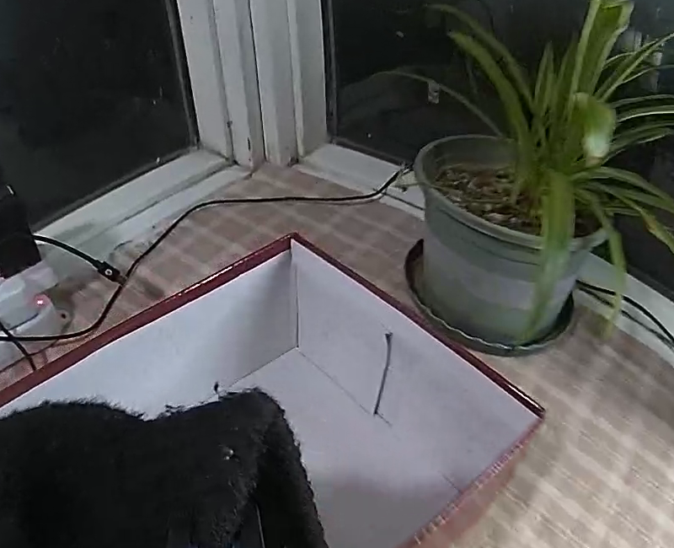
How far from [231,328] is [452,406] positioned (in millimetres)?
144

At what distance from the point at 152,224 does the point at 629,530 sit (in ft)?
1.658

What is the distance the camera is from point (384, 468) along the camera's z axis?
1.013 feet

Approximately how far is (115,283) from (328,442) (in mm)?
252

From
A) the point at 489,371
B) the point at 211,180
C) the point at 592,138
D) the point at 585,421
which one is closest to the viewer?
the point at 592,138

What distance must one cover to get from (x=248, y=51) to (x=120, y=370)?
0.398 metres

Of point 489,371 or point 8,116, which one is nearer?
point 489,371

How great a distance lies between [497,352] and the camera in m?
0.392

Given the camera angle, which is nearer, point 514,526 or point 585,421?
point 514,526

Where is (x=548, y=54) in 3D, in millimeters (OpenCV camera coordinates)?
(144, -148, 303)

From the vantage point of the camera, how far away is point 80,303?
16.62 inches

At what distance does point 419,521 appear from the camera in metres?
0.280

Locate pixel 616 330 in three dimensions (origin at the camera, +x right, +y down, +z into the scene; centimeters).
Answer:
(25.9, 3.7, 42.9)

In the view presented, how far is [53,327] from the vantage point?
0.381 metres

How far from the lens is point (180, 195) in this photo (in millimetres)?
553

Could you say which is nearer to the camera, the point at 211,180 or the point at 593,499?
the point at 593,499

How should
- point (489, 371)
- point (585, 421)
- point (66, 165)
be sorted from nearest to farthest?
1. point (489, 371)
2. point (585, 421)
3. point (66, 165)

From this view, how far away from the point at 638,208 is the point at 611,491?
0.190 metres

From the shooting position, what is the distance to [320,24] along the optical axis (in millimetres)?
530

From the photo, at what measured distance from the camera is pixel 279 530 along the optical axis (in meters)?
0.109

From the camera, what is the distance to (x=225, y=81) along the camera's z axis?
0.547 metres

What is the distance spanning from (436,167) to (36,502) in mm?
368

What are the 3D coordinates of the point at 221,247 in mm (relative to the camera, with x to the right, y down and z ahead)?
(-109, -26, 490)
